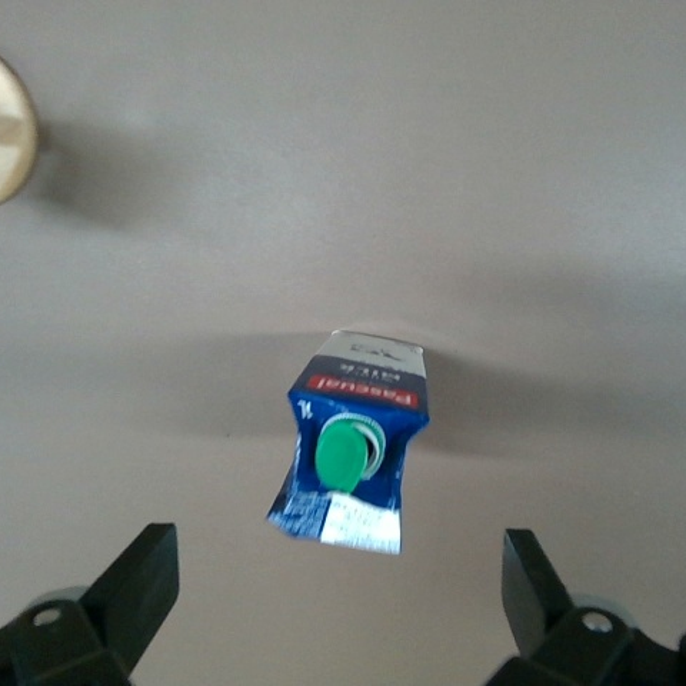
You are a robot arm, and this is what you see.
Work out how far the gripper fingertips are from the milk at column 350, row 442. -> 9.4 centimetres
